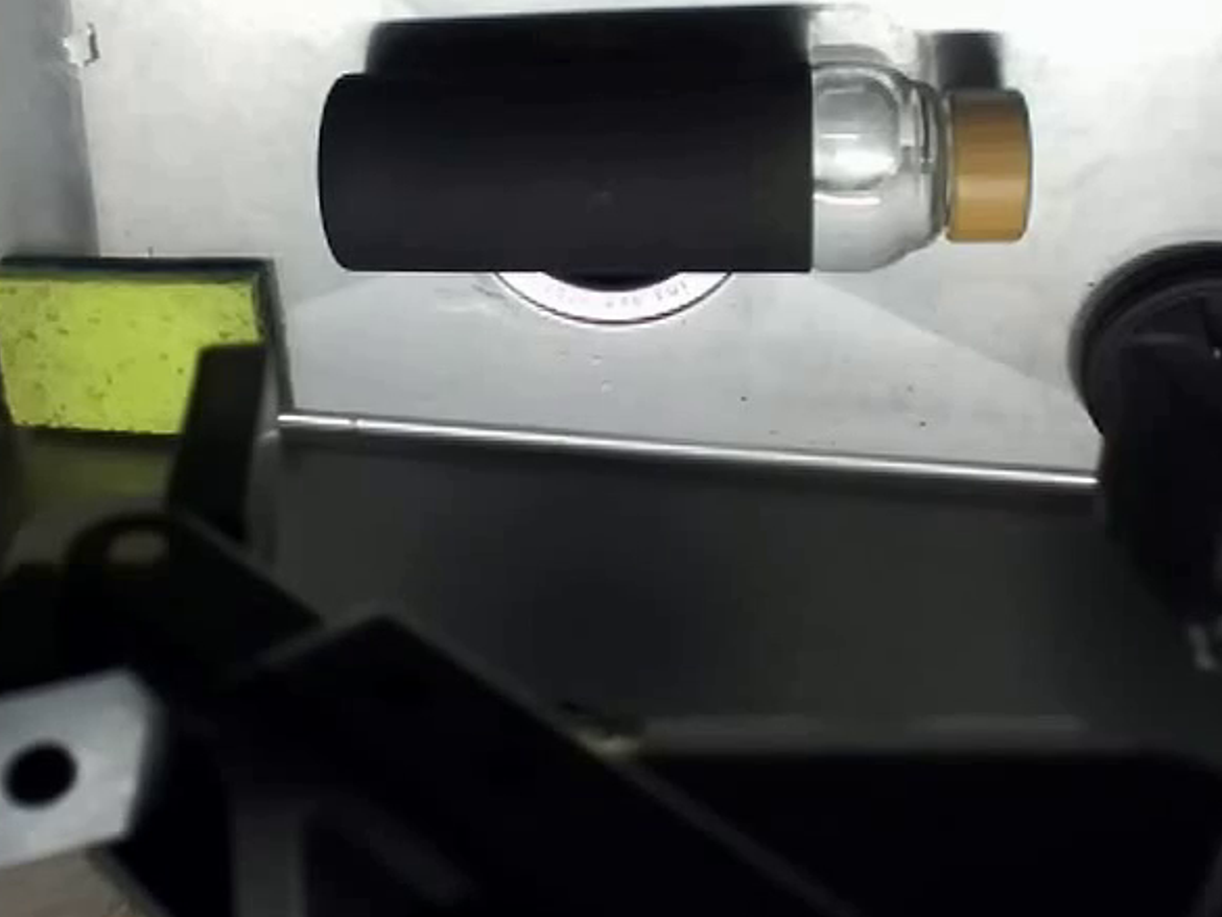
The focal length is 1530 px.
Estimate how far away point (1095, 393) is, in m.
0.574
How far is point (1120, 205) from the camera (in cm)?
54.7
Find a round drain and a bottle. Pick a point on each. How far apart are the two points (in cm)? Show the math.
Round drain: at (619, 303), depth ≈ 61.1 cm
Bottle: at (571, 174), depth ≈ 51.4 cm
Gap across the image ≈ 5.5 cm
Depth gap = 61.1 - 51.4 = 9.7 cm
Distance = sqrt(gap across the image^2 + depth gap^2) = sqrt(5.5^2 + 9.7^2) = 11.2 cm
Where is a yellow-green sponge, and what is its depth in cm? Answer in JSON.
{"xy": [122, 349], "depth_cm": 66.1}
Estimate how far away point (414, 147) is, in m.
0.529
